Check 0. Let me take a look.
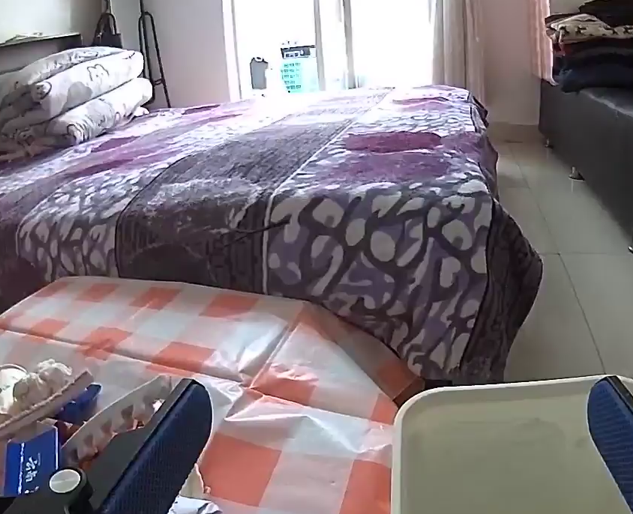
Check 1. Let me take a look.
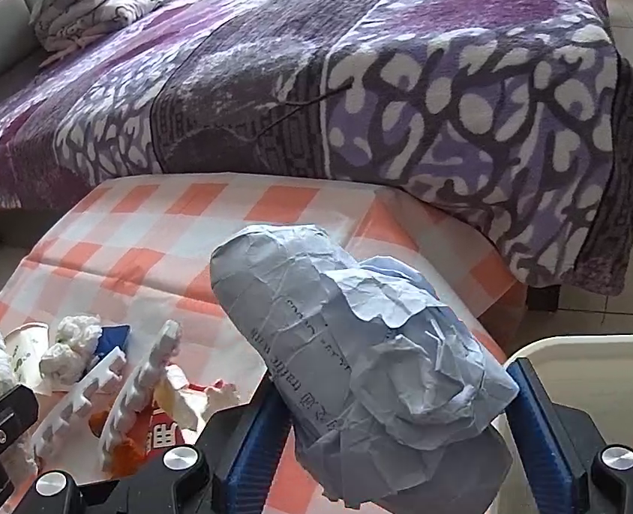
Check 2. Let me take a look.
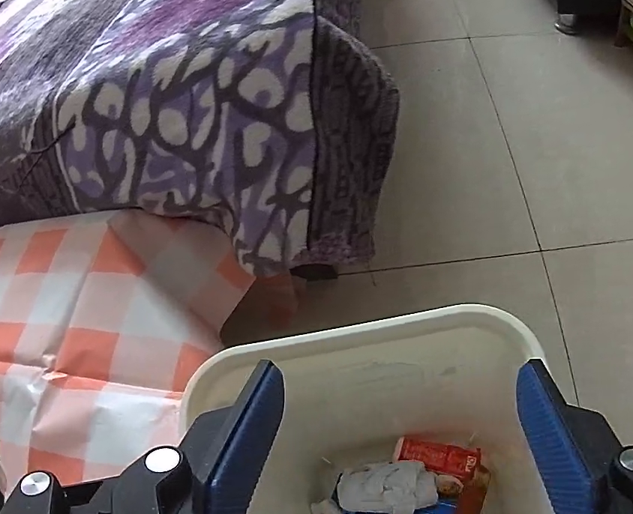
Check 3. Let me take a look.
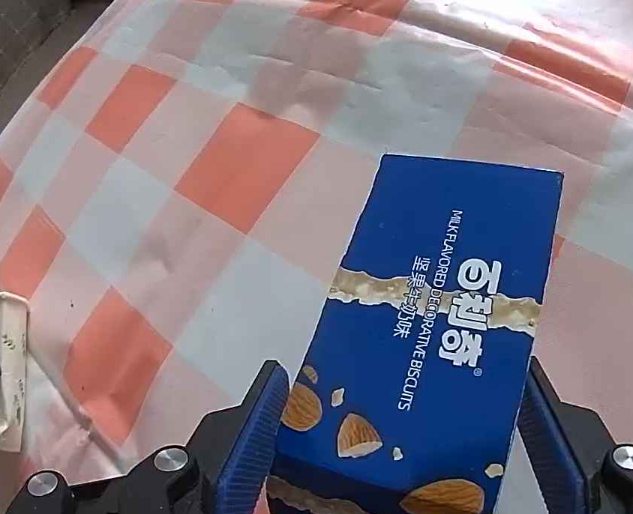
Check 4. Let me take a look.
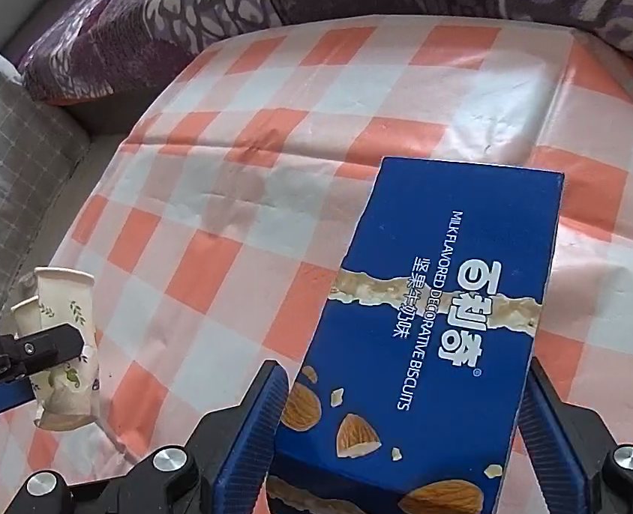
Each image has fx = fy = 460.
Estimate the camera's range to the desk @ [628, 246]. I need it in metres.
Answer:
0.189
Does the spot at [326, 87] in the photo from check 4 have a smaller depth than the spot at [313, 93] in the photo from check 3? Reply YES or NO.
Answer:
NO
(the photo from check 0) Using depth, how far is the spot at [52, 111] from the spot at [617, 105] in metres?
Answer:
1.970
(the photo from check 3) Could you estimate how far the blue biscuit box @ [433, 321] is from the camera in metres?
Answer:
0.102
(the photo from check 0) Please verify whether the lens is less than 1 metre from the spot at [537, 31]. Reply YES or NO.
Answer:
NO
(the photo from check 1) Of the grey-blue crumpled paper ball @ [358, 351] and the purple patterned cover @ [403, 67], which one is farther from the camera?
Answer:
purple patterned cover
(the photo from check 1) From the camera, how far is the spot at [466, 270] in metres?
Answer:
0.445
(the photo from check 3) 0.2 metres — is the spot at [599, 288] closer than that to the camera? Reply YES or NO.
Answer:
YES
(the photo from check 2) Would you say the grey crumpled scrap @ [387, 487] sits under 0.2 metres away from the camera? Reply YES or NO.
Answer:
NO
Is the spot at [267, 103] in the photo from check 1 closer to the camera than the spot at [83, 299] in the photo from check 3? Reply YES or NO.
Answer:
NO
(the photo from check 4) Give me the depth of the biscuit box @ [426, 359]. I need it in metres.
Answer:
0.100
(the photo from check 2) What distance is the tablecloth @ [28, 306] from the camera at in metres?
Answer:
0.380
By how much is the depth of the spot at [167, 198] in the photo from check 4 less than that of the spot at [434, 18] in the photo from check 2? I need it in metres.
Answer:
0.615
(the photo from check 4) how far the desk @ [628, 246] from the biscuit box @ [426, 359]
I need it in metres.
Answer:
0.158
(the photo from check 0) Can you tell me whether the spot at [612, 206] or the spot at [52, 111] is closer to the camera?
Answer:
spot at [612, 206]
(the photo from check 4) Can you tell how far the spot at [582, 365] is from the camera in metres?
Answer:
0.172
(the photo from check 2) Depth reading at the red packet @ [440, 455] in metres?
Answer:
0.418
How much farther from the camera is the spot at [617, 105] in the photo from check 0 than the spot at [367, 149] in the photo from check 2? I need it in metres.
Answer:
0.602
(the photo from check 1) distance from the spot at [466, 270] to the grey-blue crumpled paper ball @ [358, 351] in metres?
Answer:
0.378
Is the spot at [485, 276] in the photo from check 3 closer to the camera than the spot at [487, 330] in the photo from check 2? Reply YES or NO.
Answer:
YES
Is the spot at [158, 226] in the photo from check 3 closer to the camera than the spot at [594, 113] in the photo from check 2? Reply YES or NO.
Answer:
YES
